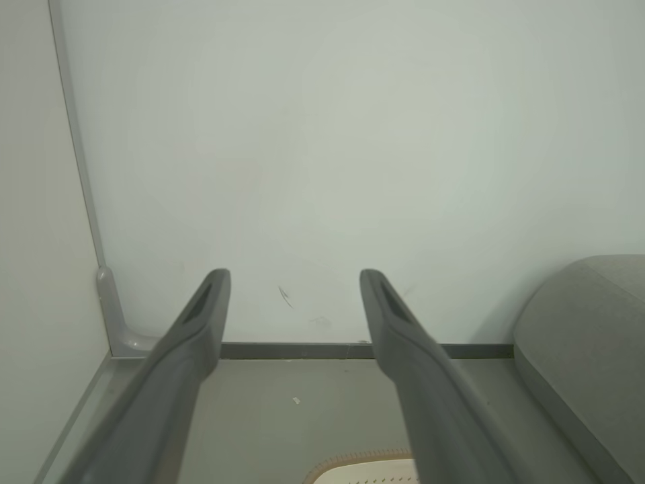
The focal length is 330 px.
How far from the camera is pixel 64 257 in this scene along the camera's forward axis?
0.457 metres

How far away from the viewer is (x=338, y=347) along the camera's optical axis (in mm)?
759

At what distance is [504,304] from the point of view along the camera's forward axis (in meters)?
0.760

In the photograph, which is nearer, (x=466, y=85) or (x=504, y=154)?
(x=466, y=85)

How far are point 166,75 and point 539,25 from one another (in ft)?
1.861

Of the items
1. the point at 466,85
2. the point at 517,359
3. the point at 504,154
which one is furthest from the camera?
the point at 517,359

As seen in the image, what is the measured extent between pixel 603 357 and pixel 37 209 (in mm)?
867

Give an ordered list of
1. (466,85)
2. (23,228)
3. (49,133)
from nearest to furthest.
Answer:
(23,228) < (49,133) < (466,85)

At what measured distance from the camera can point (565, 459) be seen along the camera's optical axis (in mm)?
626

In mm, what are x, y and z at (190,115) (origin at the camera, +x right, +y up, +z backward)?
(-205, 197, -494)

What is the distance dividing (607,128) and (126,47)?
79.6cm

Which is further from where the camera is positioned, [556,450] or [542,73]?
[556,450]

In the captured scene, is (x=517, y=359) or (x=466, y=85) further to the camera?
(x=517, y=359)

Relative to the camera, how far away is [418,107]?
53.4 centimetres

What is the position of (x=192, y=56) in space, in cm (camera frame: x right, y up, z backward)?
(-18.9, 27.2, -45.9)

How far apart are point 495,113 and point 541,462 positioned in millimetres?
631

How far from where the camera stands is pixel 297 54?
47.6 cm

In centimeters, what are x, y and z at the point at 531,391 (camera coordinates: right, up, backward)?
(44.5, -31.9, -72.4)

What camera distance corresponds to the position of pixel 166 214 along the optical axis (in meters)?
0.562

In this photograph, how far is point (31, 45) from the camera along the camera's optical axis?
36.4 cm

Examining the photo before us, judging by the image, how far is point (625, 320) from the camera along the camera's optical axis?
52.5 cm

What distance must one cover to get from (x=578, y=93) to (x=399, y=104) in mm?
305

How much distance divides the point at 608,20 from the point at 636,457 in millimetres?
656
